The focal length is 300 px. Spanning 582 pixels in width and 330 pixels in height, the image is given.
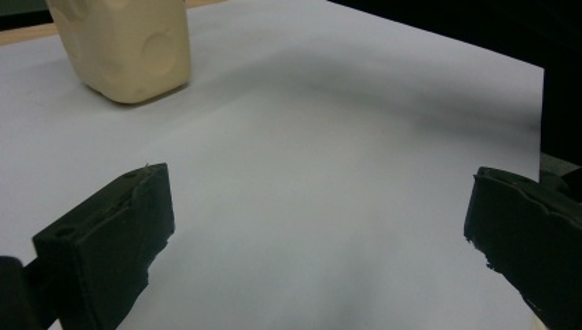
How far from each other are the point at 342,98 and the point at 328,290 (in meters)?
0.210

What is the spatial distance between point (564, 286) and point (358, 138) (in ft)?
0.679

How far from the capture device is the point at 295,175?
22.0cm

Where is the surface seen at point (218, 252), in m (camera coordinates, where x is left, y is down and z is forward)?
(0.040, 0.049, 0.166)

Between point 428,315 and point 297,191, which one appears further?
point 297,191

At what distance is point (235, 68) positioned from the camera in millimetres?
335

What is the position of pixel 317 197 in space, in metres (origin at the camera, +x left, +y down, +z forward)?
(-0.018, 0.022, 0.206)

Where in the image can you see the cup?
(126, 52)

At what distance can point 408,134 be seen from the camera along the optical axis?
0.911 feet

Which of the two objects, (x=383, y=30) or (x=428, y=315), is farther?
(x=383, y=30)

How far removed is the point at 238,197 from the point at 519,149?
270mm

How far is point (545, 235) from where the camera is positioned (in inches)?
2.56

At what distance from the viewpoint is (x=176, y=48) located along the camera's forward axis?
0.256m

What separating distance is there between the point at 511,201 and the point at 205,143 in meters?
0.203

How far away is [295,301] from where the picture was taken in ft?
0.498

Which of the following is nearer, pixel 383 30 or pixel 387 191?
pixel 387 191

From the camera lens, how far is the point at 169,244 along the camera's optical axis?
16.6cm

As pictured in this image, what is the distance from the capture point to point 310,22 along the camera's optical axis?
48.3 centimetres
